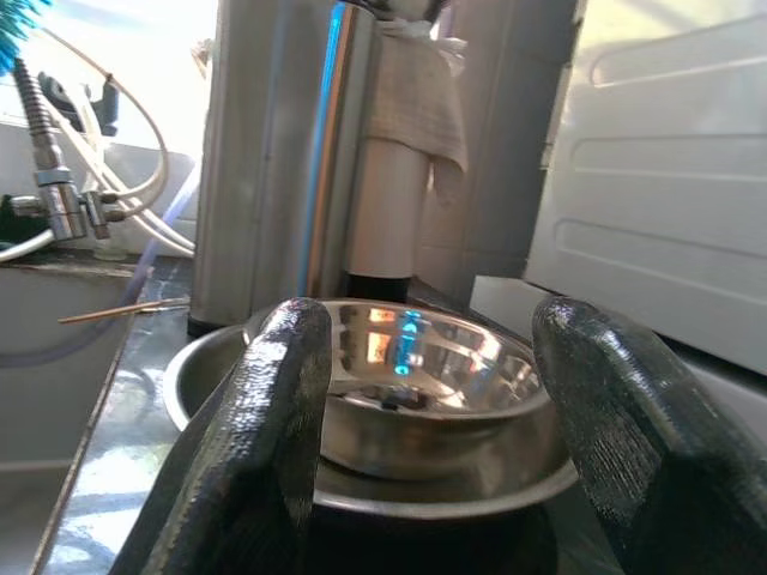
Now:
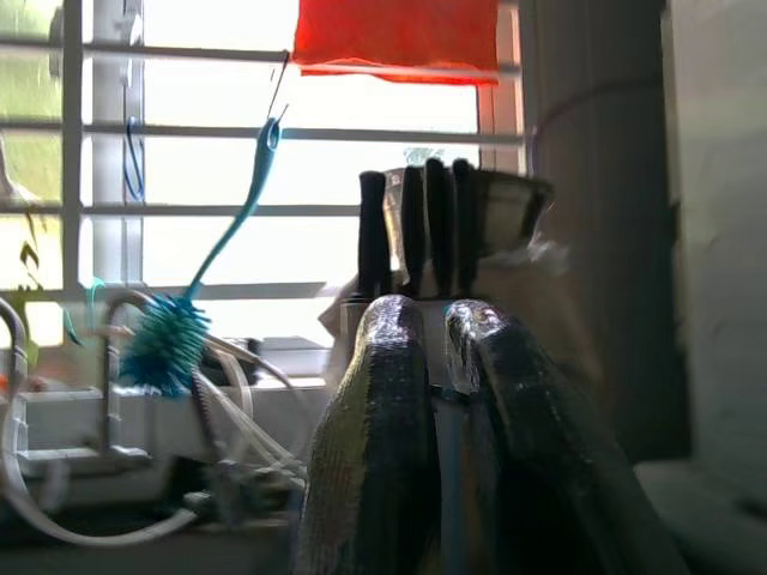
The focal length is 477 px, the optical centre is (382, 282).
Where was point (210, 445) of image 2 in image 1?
[44, 149]
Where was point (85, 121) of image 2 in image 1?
out of view
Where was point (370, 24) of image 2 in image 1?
out of view
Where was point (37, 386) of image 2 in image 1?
out of view
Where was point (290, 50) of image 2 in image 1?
out of view
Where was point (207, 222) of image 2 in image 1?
out of view
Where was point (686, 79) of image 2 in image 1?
out of view
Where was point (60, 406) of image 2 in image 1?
out of view
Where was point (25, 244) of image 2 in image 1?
out of view
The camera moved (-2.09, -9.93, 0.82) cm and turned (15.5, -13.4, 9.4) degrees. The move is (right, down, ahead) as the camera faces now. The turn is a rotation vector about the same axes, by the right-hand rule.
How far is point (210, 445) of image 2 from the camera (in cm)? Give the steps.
Same point in image 1: (44, 149)
Lens distortion: small
Without the rotation = (44, 149) rotated by (-15.5, 13.4, -9.4) degrees = (191, 329)
Shift in y = 329 - 445 = -116 px
Pixels from centre = 329 - 282 = 47 px
Depth = (focal length × move down - pixels from centre × move ahead) / shift = (477 × (-9.93) - 47 × 0.82) / (-116) = (-4736.61 - 38.54) / (-116) = -4775.15 / (-116) = 41.2 cm
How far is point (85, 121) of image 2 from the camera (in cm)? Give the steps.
Same point in image 1: out of view, so can't triangulate
Depth ≈ 60.9 cm
